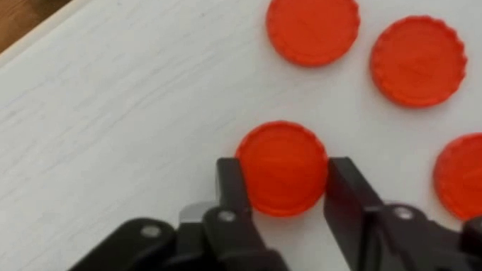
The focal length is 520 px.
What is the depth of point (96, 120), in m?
0.180
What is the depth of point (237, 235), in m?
0.119
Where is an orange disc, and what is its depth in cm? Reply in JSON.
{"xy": [283, 169], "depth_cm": 17.2}
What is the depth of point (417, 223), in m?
0.124
